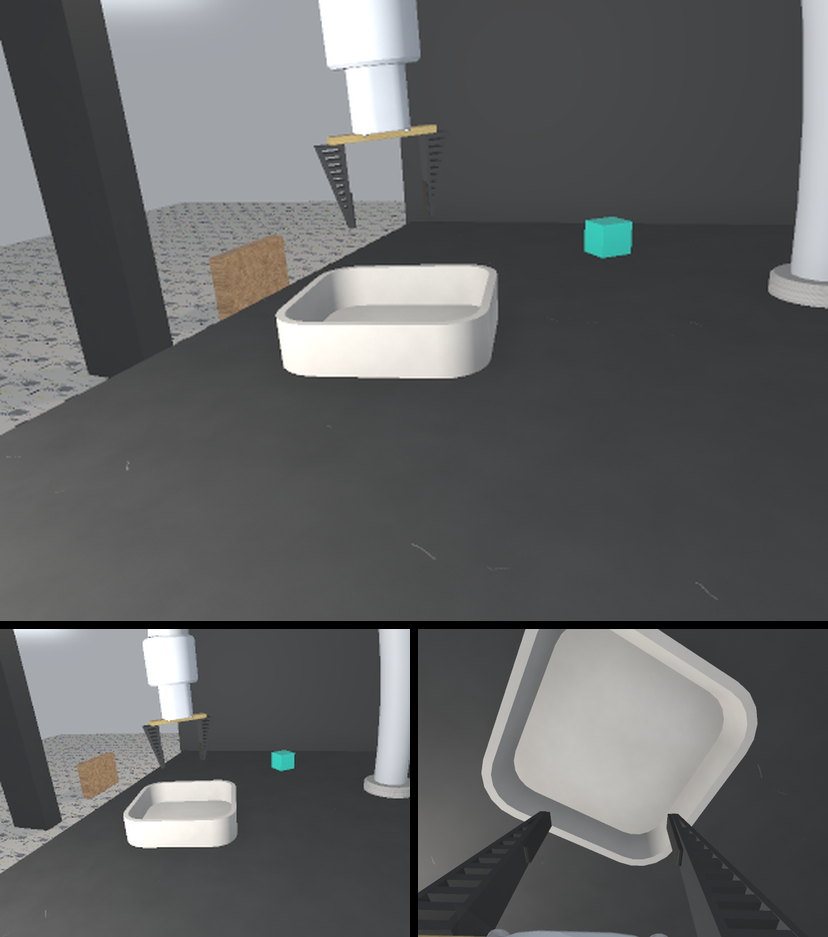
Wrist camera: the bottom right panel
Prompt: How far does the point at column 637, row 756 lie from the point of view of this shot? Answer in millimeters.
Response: roughly 218 millimeters

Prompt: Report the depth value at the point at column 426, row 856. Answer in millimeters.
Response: roughly 263 millimeters

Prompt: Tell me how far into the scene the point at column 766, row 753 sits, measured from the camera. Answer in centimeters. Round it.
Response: roughly 22 centimeters

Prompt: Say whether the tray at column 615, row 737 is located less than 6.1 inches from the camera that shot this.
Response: no

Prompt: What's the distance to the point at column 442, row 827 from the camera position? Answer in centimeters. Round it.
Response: roughly 25 centimeters

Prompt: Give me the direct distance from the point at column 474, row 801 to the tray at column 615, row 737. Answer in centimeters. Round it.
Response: roughly 16 centimeters

